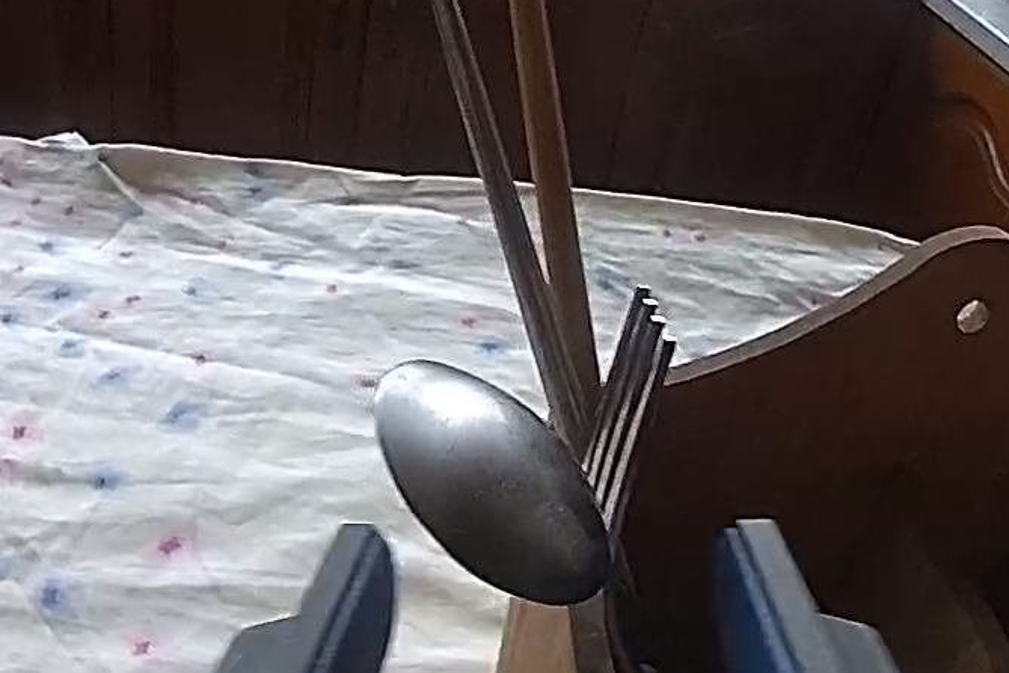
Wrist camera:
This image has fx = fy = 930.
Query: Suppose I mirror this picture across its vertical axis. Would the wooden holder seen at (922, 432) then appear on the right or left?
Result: left
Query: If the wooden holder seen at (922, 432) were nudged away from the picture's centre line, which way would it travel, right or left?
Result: right
